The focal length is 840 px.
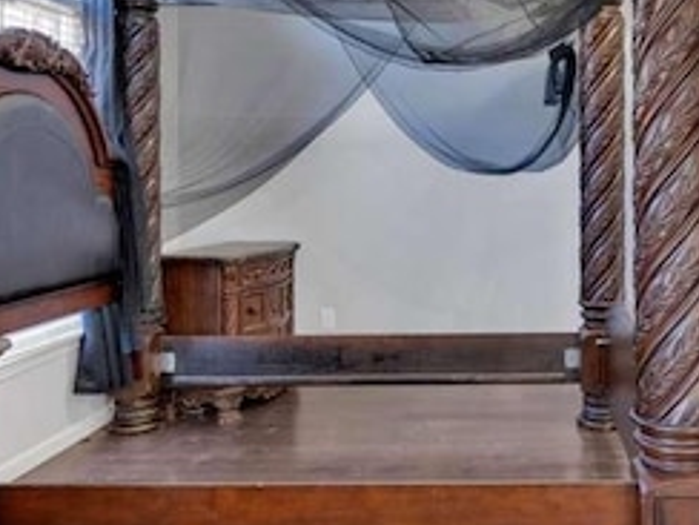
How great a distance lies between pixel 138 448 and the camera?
3808 millimetres

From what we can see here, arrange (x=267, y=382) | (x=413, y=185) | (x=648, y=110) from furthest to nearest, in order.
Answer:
(x=413, y=185)
(x=267, y=382)
(x=648, y=110)

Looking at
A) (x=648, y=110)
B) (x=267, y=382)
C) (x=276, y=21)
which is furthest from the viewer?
(x=267, y=382)

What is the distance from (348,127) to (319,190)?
16.6 inches

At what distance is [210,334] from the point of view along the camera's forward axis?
417 centimetres

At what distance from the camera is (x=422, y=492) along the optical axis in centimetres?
217

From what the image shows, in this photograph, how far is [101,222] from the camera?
3.44m

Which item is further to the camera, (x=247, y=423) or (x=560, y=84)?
(x=247, y=423)

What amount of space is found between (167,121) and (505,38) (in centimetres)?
202

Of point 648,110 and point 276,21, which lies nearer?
point 648,110

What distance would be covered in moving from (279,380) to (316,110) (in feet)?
3.98

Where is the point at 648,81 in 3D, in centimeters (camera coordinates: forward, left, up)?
(198, -75, 45)

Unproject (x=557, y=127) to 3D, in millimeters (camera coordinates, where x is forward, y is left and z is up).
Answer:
(3450, -889, 576)

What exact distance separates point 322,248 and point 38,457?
2058mm

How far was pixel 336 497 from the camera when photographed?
2210mm

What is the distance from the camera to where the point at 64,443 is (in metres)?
3.77

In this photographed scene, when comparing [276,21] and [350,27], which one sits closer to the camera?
[350,27]

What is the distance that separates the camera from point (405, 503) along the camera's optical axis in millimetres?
2176

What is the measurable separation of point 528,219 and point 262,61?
2.22 metres

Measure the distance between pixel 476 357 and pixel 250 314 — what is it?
4.13 feet

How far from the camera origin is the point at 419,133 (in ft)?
10.9

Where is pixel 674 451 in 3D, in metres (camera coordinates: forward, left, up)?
(2.01, -0.81, -0.47)

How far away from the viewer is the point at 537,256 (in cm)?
497
